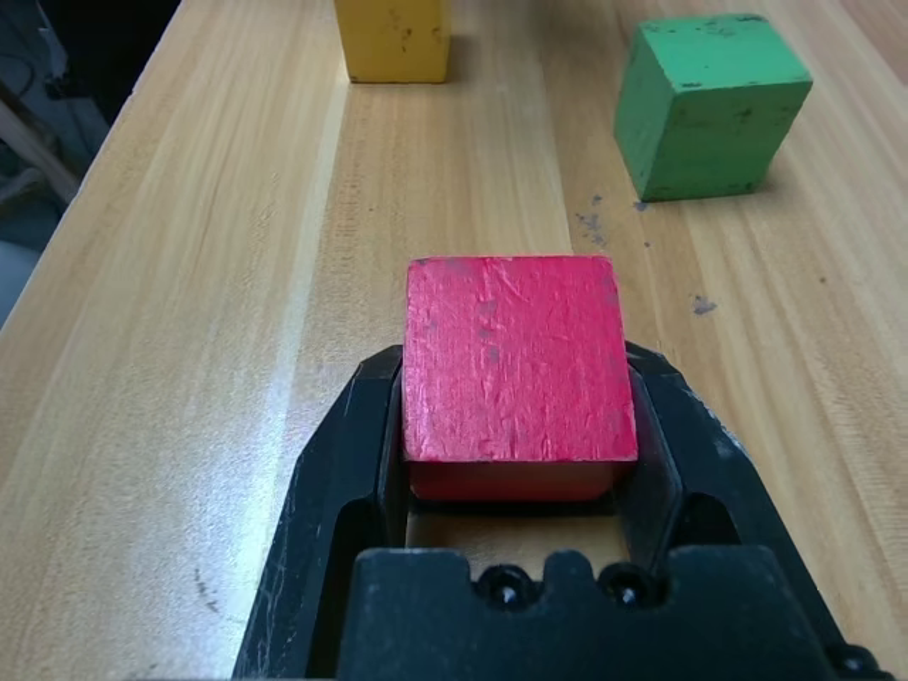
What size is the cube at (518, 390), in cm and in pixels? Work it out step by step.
Actual span ~ 5.2 cm
Edge pixels: (516, 256), (521, 501)
Span in pixels = sqrt((521 - 516)**2 + (501 - 256)**2) = 245 px
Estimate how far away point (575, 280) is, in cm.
11.2
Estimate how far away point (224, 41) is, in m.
0.248
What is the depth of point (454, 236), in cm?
17.8
